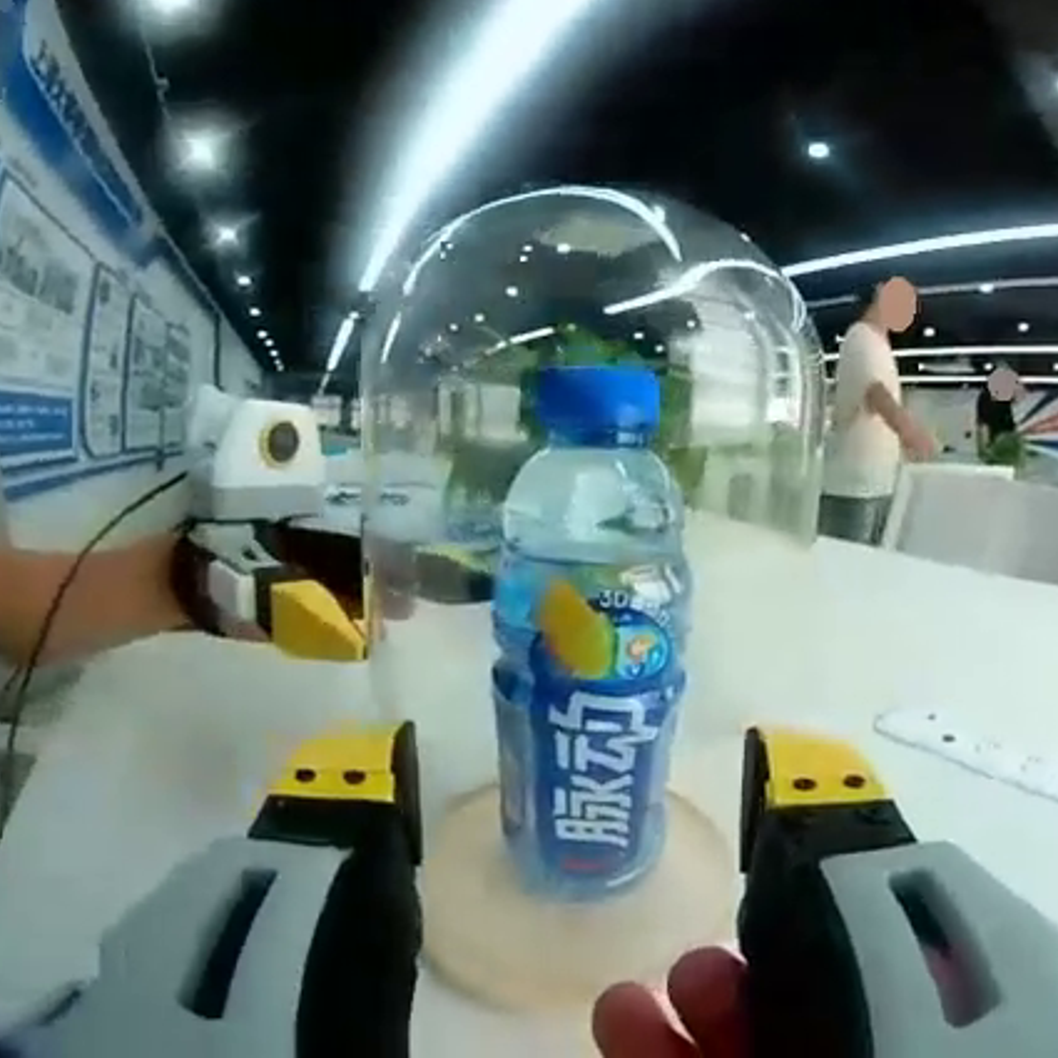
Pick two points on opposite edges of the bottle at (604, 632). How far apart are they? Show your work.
Real span: about 6.2 cm
Edges: (496, 632), (685, 632)
Apparent span = 685 - 496 = 189 px
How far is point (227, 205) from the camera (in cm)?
292.5
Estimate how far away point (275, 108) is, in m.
2.081
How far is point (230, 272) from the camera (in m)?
3.905
